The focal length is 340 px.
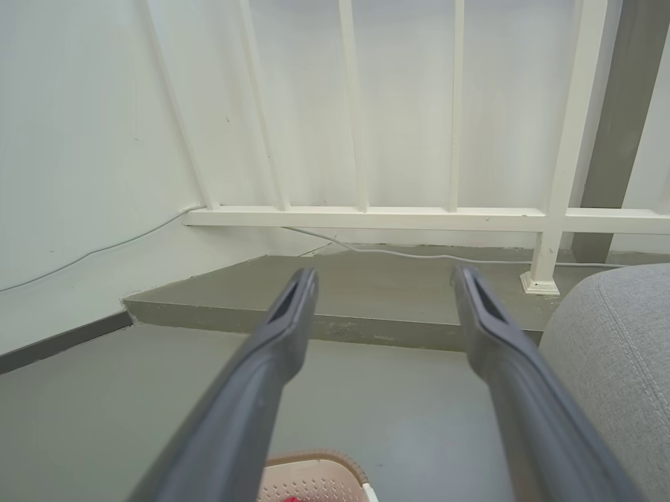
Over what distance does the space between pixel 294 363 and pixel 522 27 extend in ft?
2.889

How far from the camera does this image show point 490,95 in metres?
0.769

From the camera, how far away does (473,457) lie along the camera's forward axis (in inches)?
19.92

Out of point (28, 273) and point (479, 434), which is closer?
point (479, 434)

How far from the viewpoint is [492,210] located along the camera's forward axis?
688 mm

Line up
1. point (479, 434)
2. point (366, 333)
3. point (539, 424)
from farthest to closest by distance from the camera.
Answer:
point (366, 333)
point (479, 434)
point (539, 424)

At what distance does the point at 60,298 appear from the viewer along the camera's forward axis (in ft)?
2.810

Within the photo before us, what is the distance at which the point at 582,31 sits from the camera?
0.491m

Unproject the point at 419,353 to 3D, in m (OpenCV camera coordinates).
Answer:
(0.179, 0.219, 0.710)

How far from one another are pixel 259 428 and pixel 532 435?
0.170 ft

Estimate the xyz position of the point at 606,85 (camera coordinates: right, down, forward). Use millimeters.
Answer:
(633, -389, 715)

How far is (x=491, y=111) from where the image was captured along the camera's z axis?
78.6 cm

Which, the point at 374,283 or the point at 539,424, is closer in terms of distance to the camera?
the point at 539,424

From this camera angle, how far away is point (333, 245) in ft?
3.442

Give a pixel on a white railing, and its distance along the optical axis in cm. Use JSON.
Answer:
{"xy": [485, 219], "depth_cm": 67.7}

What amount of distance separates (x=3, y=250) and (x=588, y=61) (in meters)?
1.192

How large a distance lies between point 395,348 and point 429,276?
20.9 cm

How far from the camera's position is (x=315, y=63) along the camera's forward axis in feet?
2.793
